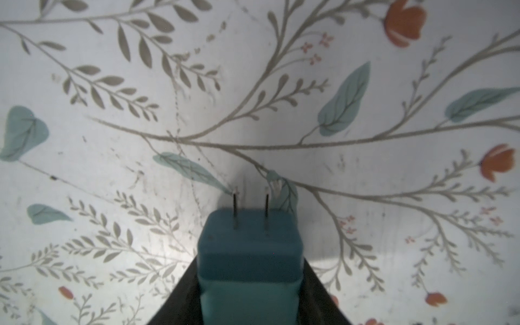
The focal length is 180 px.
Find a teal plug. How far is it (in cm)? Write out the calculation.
Pixel: (250, 253)
Edge pixels: (197, 266), (303, 266)
Apparent span = 303 - 197 = 106 px
Physical span ≈ 4.0 cm
Depth = focal length * physical span / apparent span = 180 * 4.0 / 106 = 6.8 cm
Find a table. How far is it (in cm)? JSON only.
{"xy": [366, 168], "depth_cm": 8.5}
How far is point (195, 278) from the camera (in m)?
0.073
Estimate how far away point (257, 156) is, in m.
0.085
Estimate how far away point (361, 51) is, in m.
0.074
